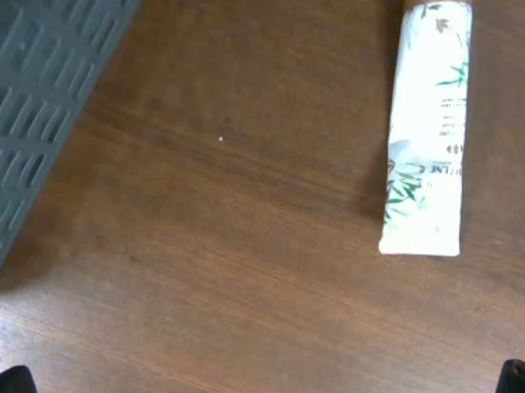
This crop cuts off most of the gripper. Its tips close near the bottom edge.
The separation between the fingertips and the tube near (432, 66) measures 30 cm.
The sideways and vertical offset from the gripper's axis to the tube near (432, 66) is 12 cm right and 3 cm up.
